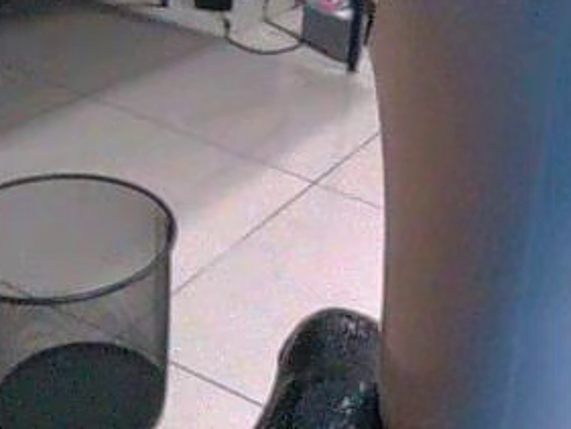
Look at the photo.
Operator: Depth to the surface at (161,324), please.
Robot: The surface at (161,324) appears at a camera distance of 88.6 centimetres.
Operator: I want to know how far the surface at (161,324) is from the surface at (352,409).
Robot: Going straight from the surface at (161,324) to the surface at (352,409) covers 83.6 centimetres.
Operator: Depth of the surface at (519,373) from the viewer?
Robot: From the viewpoint of this photo, the surface at (519,373) is 5.6 centimetres away.
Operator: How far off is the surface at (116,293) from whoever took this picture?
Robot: The estimated depth of the surface at (116,293) from the camera is 80.7 centimetres.
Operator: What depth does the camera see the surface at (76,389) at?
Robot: The camera sees the surface at (76,389) at a depth of 84.0 centimetres.
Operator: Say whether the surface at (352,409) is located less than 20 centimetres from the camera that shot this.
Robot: yes
